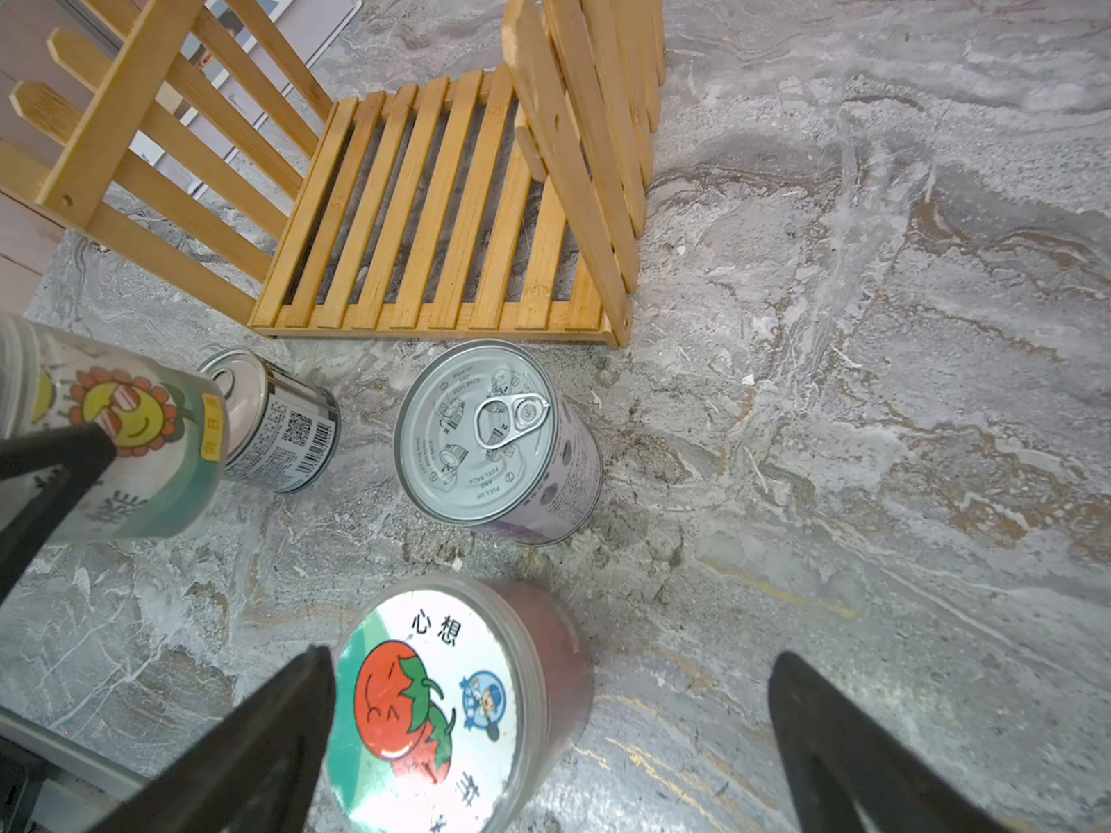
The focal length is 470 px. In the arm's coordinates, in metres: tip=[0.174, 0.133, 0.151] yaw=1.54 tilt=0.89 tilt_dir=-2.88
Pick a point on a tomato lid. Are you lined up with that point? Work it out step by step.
Tomato lid: at (421, 750)
Going straight down, the gripper lands at: (655, 636)
Gap right in the picture ≈ -0.067 m
Gap up in the picture ≈ -0.029 m
Picture right, in the arm's axes = (cos(yaw), sin(yaw)) = (cos(1.54), sin(1.54)) = (0.031, 1.000)
Picture up, in the arm's axes = (-sin(yaw), cos(yaw)) = (-1.000, 0.031)
Move = gap right * picture right + gap up * picture up = -0.067 * (0.031, 1.000) + (-0.029) * (-1.000, 0.031) = (0.027, -0.068) m
Target = tip + move = (0.174, 0.133) + (0.027, -0.068) = (0.201, 0.065) m
Distance to move = sqrt(0.027^2 + (-0.068)^2) = 0.073 m
Lined up (within 0.02 m)? 0.073 >= 0.02, so no
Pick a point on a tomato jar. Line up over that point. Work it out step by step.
Tomato jar: at (462, 672)
Going straight down, the gripper lands at: (655, 636)
Gap right in the picture ≈ -0.053 m
Gap up in the picture ≈ -0.007 m
Picture right, in the arm's axes = (cos(yaw), sin(yaw)) = (cos(1.54), sin(1.54)) = (0.031, 1.000)
Picture up, in the arm's axes = (-sin(yaw), cos(yaw)) = (-1.000, 0.031)
Move = gap right * picture right + gap up * picture up = -0.053 * (0.031, 1.000) + (-0.007) * (-1.000, 0.031) = (0.005, -0.053) m
Target = tip + move = (0.174, 0.133) + (0.005, -0.053) = (0.179, 0.080) m
Distance to move = sqrt(0.005^2 + (-0.053)^2) = 0.053 m
Lined up to begin with (within 0.02 m)? 0.053 >= 0.02, so no
